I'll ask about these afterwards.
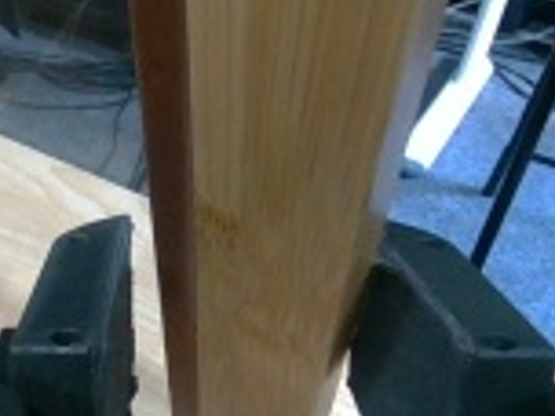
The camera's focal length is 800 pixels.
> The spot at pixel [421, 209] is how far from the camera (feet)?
5 feet
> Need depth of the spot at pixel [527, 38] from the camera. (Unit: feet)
6 feet
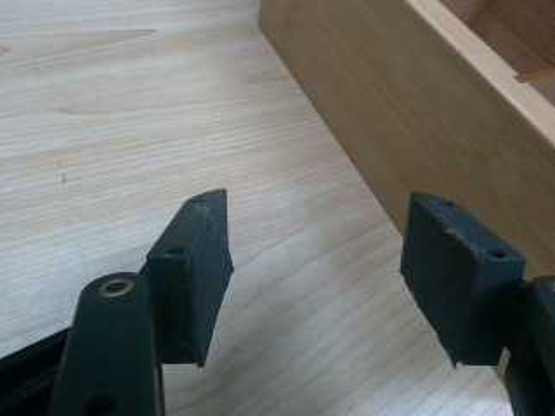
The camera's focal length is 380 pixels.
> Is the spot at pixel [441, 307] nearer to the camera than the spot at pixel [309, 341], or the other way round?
The spot at pixel [441, 307]
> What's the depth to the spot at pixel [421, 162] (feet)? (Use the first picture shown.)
5 feet
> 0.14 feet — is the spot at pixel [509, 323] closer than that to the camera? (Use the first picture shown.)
No
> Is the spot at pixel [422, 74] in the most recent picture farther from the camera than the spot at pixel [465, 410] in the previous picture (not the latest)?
Yes
